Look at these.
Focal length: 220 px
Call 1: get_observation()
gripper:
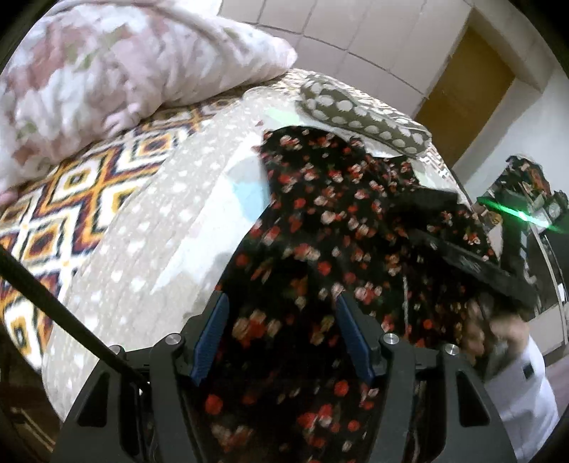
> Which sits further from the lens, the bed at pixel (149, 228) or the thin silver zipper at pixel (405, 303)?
Ranking the thin silver zipper at pixel (405, 303) and the bed at pixel (149, 228) by depth, the farther comes out as the thin silver zipper.
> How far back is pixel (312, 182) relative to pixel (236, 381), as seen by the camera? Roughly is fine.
Taking pixel (236, 381) as the reference, pixel (312, 182) is farther away by 16 cm.
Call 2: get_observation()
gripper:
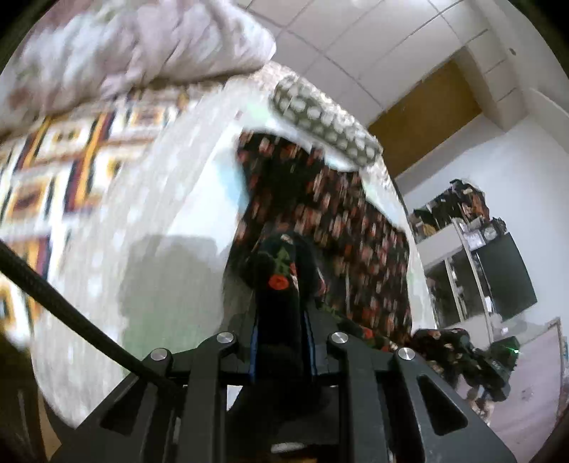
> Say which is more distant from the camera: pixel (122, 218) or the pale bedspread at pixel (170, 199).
Depth comparison of pixel (122, 218) and the pale bedspread at pixel (170, 199): the farther is the pale bedspread at pixel (170, 199).
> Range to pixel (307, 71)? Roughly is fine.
The estimated depth of pixel (307, 71) from the camera is 162 cm.
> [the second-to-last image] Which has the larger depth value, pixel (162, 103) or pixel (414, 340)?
Comparing pixel (414, 340) and pixel (162, 103), the more distant object is pixel (162, 103).
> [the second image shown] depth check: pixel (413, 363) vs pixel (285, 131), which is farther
Comparing pixel (413, 363) with pixel (285, 131), the object at greater depth is pixel (285, 131).
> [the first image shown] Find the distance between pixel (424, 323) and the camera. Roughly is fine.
Pixel (424, 323) appears at a camera distance of 22 cm.
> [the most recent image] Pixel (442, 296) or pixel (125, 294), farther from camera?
Of pixel (442, 296) and pixel (125, 294), the one with the larger depth is pixel (442, 296).
